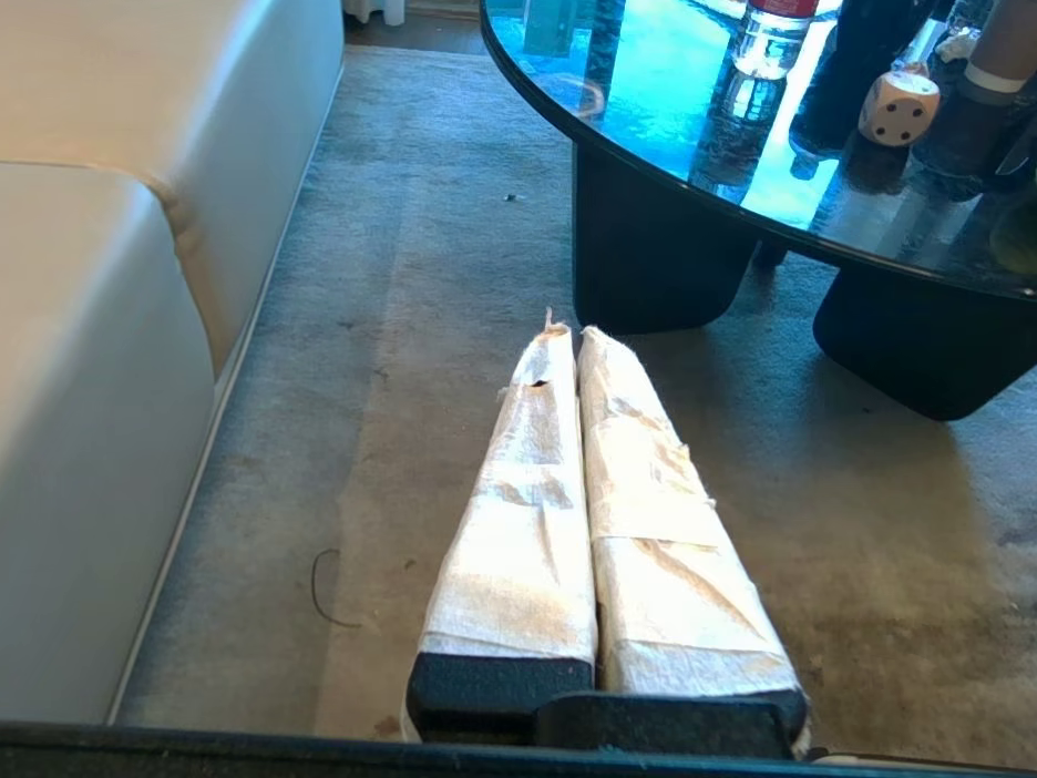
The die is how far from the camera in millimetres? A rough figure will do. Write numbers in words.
Six hundred nine millimetres
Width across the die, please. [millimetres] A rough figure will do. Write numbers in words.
Fifty-eight millimetres
